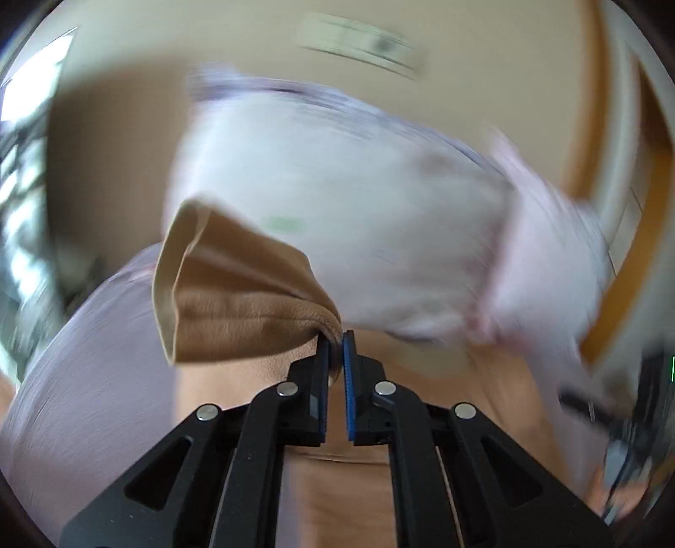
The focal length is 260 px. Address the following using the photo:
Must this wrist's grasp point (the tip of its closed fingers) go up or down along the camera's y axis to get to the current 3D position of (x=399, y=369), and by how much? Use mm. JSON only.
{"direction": "down", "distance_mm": 94}

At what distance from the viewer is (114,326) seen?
0.791 ft

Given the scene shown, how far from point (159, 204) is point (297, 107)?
370mm

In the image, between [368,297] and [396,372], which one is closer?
[396,372]

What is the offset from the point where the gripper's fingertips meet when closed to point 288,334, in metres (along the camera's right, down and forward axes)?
(-0.019, -0.010, -0.027)

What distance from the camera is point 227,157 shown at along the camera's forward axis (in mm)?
318

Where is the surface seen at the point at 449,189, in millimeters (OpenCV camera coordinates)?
(173, -131, 350)

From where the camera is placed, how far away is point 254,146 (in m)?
0.316

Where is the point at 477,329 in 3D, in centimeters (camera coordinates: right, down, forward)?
(28.5, 10.8, 45.4)

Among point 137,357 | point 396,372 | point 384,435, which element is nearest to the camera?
point 384,435

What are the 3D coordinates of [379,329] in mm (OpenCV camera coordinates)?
(70, 85, 402)

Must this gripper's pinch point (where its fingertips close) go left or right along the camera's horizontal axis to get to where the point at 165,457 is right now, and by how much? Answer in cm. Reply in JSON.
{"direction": "left", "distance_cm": 4.3}

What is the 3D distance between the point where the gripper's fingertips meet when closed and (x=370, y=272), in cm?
23.0

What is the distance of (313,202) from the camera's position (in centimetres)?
32.4

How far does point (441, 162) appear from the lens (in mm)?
343

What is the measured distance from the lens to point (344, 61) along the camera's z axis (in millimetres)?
357

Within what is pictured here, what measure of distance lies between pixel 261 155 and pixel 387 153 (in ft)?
0.574

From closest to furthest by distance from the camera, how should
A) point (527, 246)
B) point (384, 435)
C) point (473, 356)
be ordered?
point (384, 435) < point (473, 356) < point (527, 246)

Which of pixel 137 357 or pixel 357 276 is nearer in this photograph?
pixel 137 357

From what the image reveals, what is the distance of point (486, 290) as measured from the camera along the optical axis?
470 millimetres

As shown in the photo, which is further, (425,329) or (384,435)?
(425,329)

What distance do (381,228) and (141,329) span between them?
0.346 metres

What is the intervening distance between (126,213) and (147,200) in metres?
0.075

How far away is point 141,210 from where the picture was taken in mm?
457

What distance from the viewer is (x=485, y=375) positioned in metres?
0.322

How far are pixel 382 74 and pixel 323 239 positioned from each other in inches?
13.83

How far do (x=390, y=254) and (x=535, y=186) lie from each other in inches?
15.35
